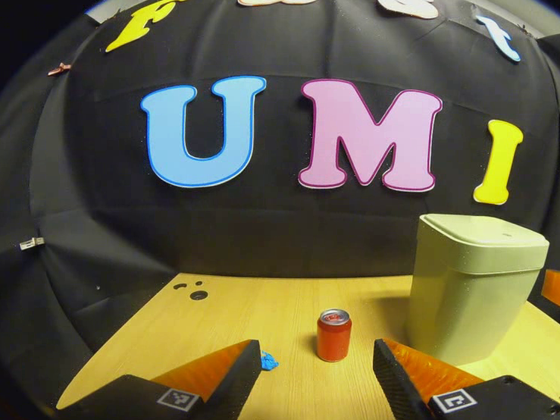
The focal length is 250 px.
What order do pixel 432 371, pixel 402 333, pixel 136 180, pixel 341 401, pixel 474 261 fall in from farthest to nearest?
1. pixel 136 180
2. pixel 402 333
3. pixel 341 401
4. pixel 474 261
5. pixel 432 371

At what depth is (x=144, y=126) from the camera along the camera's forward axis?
22.19 inches

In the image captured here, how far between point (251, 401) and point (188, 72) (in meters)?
0.82

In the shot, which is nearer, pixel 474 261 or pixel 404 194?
pixel 474 261

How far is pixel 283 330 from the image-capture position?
47.1 cm

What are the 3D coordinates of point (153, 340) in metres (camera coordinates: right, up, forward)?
(-0.303, -0.319, 0.422)

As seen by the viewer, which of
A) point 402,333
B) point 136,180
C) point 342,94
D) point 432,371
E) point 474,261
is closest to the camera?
point 432,371

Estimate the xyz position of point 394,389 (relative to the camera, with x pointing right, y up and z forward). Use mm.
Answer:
(54, -101, 79)

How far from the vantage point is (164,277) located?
721mm

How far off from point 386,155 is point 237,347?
0.56m

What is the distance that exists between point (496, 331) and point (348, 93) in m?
0.64

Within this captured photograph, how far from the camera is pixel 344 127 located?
53.5 centimetres

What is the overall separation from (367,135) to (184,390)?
0.60m

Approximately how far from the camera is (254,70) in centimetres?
51.1

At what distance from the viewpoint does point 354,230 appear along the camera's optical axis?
619 millimetres

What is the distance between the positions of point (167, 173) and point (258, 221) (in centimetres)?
29.2

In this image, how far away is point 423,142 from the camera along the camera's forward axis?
512mm

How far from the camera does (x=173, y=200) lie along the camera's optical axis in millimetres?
633

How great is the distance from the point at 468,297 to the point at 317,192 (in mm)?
436

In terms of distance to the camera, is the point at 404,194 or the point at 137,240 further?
the point at 137,240

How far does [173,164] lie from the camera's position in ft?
1.94

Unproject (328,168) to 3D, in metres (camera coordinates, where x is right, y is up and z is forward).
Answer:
(0.115, 0.115, 0.571)

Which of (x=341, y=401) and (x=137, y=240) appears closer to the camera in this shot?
(x=341, y=401)
